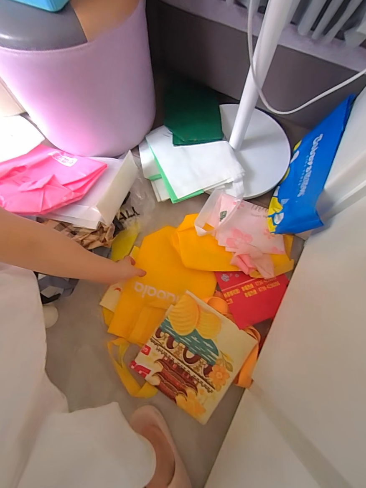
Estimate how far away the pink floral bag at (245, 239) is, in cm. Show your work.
Endpoints: (205, 201), (284, 254)
Physical size: about 25.5 cm
Size in the image = sqrt((284 - 205)^2 + (254 - 201)^2) = 95 px
Focal length: about 240 px
Depth = focal length * physical size / size in the image = 240 * 25.5 / 95 = 64.4 cm
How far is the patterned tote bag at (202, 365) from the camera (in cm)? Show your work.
Endpoints: (222, 314), (166, 396)
Physical size: about 23.4 cm
Size in the image = sqrt((222 - 166)^2 + (396 - 314)^2) = 99 px
Depth = focal length * physical size / size in the image = 240 * 23.4 / 99 = 56.7 cm
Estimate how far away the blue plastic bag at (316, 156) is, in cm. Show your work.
Endpoints: (348, 96), (314, 229)
Physical size: about 34.8 cm
Size in the image = sqrt((348 - 314)^2 + (229 - 96)^2) = 137 px
Depth = focal length * physical size / size in the image = 240 * 34.8 / 137 = 61.0 cm
